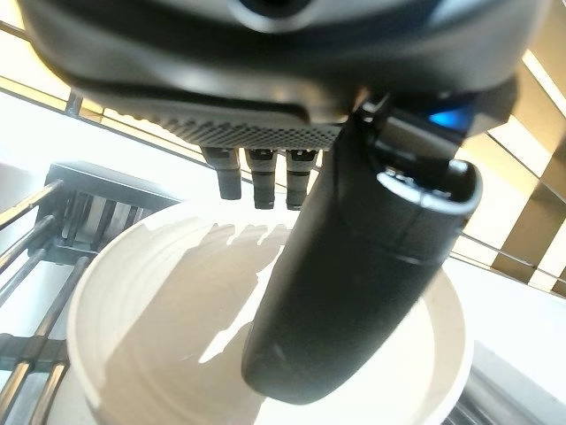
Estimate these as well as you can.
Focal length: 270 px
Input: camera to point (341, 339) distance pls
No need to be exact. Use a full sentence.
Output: Looking through the camera, point (341, 339) is about 7 centimeters away.
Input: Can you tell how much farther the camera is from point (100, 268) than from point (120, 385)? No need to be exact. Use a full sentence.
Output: The range offset of point (100, 268) beyond point (120, 385) is 3 centimeters.
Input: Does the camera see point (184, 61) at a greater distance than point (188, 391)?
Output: no
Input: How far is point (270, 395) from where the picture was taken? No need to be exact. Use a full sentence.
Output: In this image, the depth of point (270, 395) is roughly 10 centimeters.
